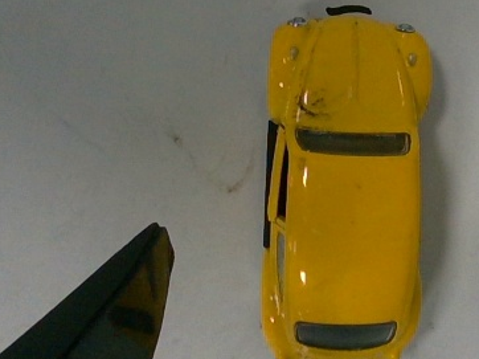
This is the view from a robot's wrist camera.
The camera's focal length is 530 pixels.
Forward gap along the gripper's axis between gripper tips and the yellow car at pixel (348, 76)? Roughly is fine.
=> Around 2 inches to go.
